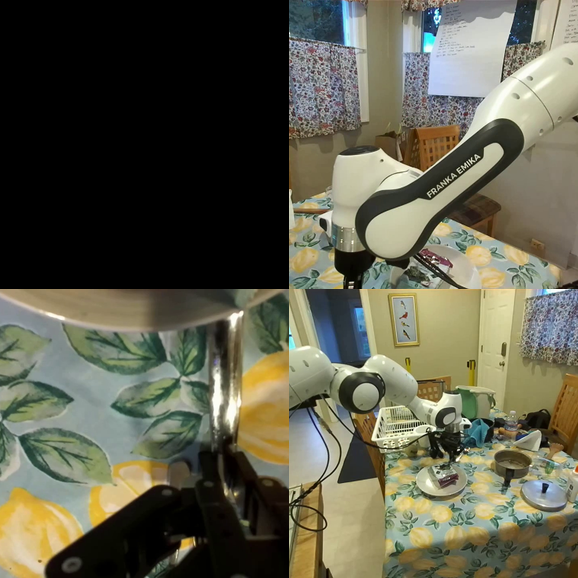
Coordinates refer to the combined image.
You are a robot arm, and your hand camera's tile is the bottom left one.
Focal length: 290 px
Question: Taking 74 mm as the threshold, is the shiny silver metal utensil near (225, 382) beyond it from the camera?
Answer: Yes

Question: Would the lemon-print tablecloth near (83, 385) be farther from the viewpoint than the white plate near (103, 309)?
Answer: Yes

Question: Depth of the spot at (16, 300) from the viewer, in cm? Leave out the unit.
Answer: 11.1

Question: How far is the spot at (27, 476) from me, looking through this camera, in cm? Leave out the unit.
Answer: 17.6

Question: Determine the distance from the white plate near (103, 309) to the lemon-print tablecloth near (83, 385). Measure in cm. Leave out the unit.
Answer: 4.8

